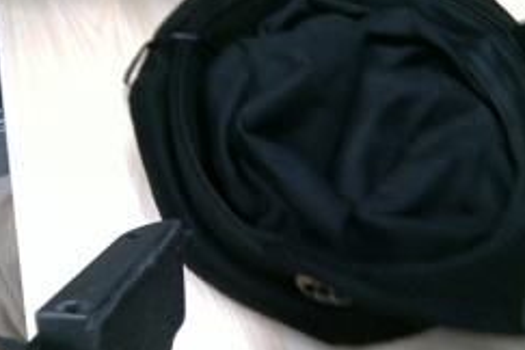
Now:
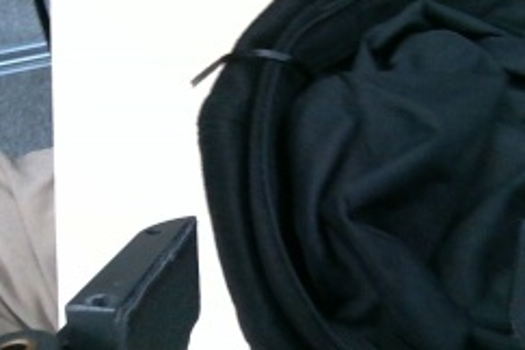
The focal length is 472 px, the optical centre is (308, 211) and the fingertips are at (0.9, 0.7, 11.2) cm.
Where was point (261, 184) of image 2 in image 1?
[181, 133]
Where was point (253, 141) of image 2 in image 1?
[172, 100]
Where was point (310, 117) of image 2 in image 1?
[216, 78]
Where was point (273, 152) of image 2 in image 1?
[189, 108]
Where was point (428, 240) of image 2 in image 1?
[320, 156]
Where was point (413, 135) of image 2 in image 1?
[293, 73]
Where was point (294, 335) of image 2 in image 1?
[218, 243]
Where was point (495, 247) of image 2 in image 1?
[373, 155]
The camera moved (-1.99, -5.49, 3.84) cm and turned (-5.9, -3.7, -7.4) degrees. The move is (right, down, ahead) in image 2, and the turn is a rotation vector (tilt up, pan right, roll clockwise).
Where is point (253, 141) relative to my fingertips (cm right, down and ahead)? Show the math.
Match in image 1: (172, 100)
Lens distortion: small
Without the rotation = (172, 100) rotated by (5.9, 3.7, 7.4) degrees = (219, 34)
Shift in y = 34 - 141 = -107 px
Pixels from centre = 34 - 211 = -177 px
Depth = (focal length * move down - pixels from centre * move ahead) / shift = (472 * (-5.49) - (-177) * 3.84) / (-107) = (-2591.28 - (-679.68)) / (-107) = -1911.6 / (-107) = 17.9 cm
Right of the camera = (x - centre x) * depth / focal length = (253 - 308) * 17.9 / 472 = -2.1 cm
Down from the camera = (y - centre y) * depth / focal length = (141 - 211) * 17.9 / 472 = -2.7 cm
From the fingertips = (right, down, depth) - fingertips = (-2.1, -2.7, 17.9) - (0.9, 0.7, 11.2) = (-3.0, -3.4, 6.7) cm
Between the fingers? no
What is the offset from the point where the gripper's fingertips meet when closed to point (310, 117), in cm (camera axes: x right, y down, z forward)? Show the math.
Match in image 1: (216, 78)
Lens distortion: small
Without the rotation = (216, 78) rotated by (5.9, 3.7, 7.4) degrees = (266, 16)
Shift in y = 16 - 117 = -101 px
Pixels from centre = 16 - 211 = -195 px
Depth = (focal length * move down - pixels from centre * move ahead) / shift = (472 * (-5.49) - (-195) * 3.84) / (-101) = (-2591.28 - (-748.8)) / (-101) = -1842.48 / (-101) = 18.2 cm
Right of the camera = (x - centre x) * depth / focal length = (310 - 308) * 18.2 / 472 = 0.1 cm
Down from the camera = (y - centre y) * depth / focal length = (117 - 211) * 18.2 / 472 = -3.6 cm
From the fingertips = (right, down, depth) - fingertips = (0.1, -3.6, 18.2) - (0.9, 0.7, 11.2) = (-0.8, -4.3, 7.0) cm
Between the fingers? no
